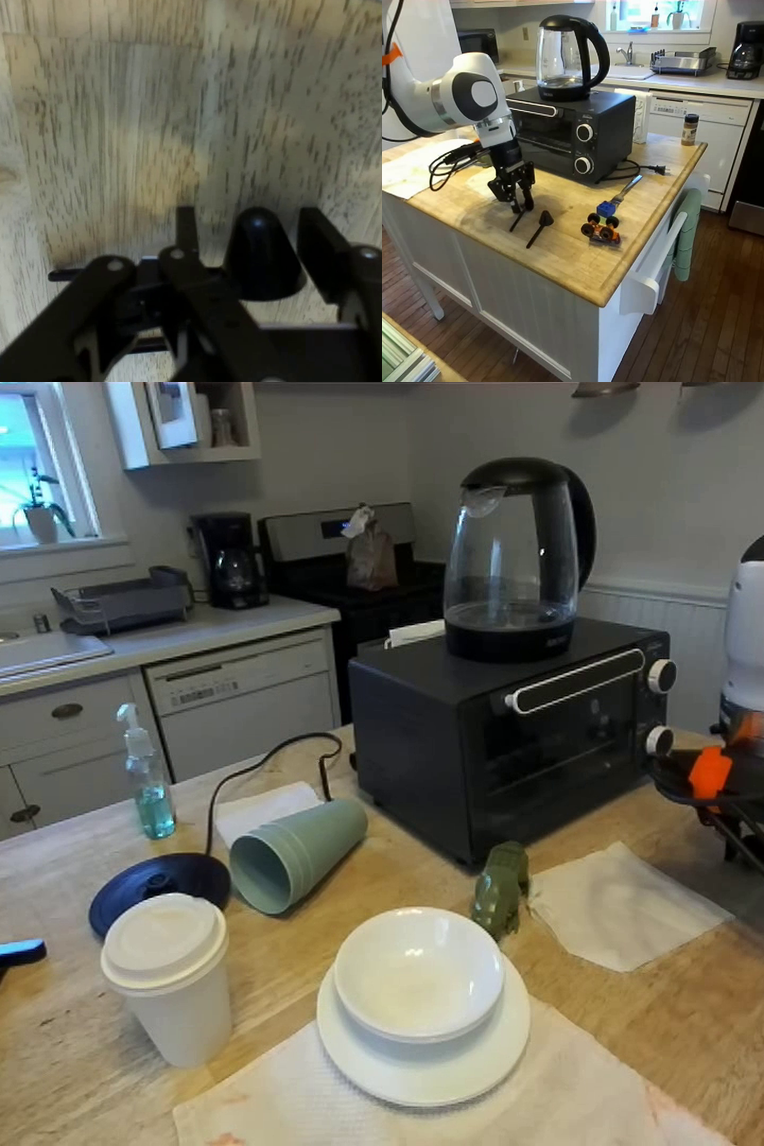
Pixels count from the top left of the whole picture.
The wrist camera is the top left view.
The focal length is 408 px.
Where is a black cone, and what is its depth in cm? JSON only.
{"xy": [267, 264], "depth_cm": 15.5}
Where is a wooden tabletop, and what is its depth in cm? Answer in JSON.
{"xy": [116, 126], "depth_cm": 14.6}
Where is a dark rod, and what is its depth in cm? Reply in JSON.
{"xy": [149, 346], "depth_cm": 22.3}
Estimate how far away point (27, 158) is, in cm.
15.6
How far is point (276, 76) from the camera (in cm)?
13.4
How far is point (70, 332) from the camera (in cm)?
9.1
